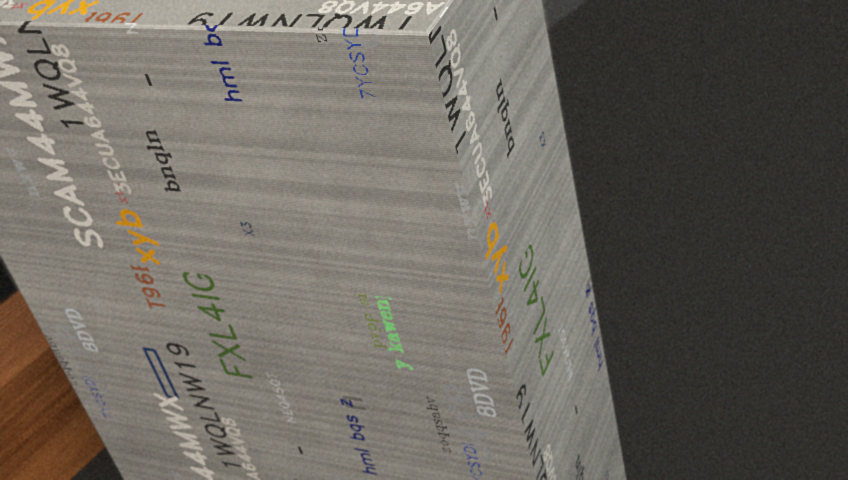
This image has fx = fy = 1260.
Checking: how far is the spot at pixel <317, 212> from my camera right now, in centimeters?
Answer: About 29.7 centimetres.
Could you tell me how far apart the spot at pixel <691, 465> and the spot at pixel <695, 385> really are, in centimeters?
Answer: It's about 3.7 centimetres.
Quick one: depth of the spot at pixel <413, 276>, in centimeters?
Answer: Around 29.8 centimetres.
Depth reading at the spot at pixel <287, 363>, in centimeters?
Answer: The spot at pixel <287, 363> sits about 34.2 centimetres away.
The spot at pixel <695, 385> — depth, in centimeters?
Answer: 45.0 centimetres, roughly.
